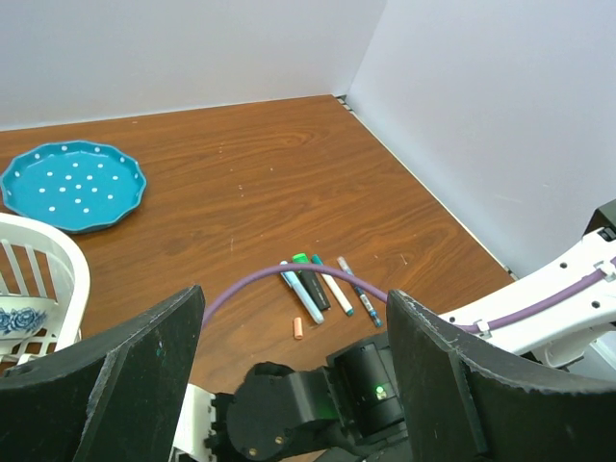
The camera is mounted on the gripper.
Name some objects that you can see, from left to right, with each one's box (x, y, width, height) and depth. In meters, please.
- blue polka dot tray: [0, 141, 146, 92]; 0.595 m
- white plastic basket: [0, 213, 90, 151]; 0.470 m
- blue floral object: [0, 307, 47, 28]; 0.391 m
- blue white pen: [280, 261, 44, 63]; 0.610 m
- green black marker: [293, 253, 38, 58]; 0.624 m
- white teal marker: [312, 254, 42, 63]; 0.624 m
- blue white pen: [337, 256, 45, 71]; 0.684 m

